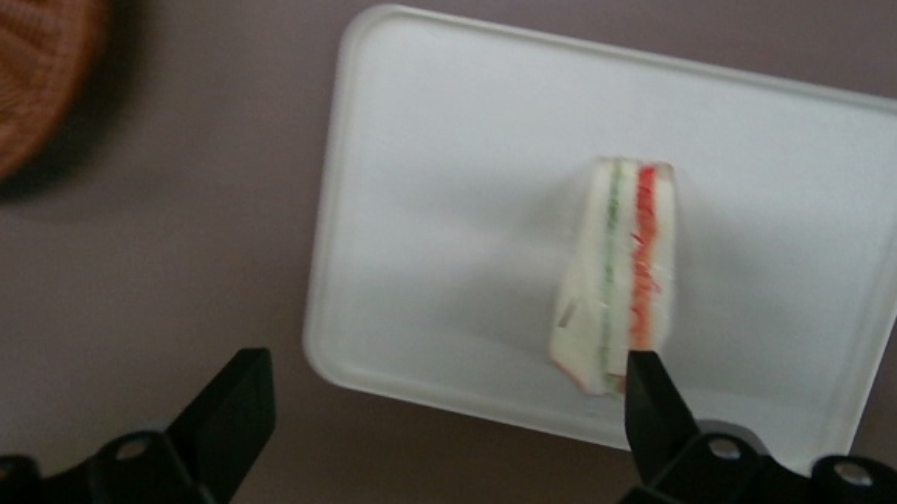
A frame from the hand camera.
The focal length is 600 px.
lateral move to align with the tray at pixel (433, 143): Left by 2.9 cm.
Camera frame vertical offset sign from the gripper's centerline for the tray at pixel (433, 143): Up.
